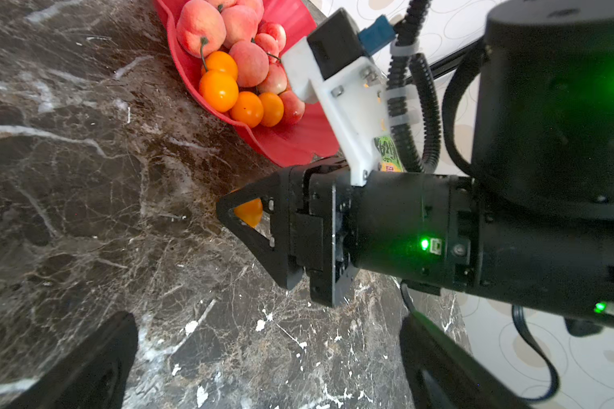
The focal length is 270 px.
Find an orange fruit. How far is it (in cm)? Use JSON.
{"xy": [269, 99], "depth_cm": 27.8}
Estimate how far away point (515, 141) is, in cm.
9.4
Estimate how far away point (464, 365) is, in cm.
6.9
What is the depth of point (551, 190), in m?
0.091
